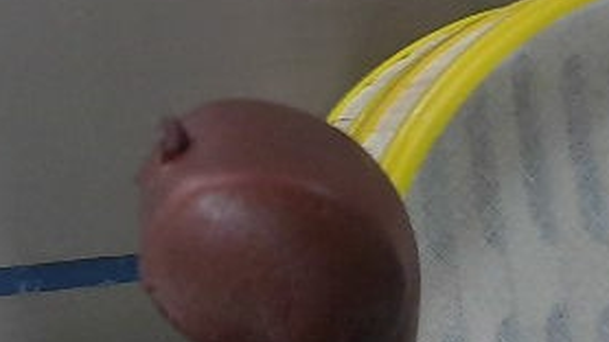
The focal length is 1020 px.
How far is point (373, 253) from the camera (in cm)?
15.5
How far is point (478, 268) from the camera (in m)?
0.301
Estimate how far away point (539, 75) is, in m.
0.304
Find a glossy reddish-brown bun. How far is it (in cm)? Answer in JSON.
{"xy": [277, 229], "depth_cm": 15.1}
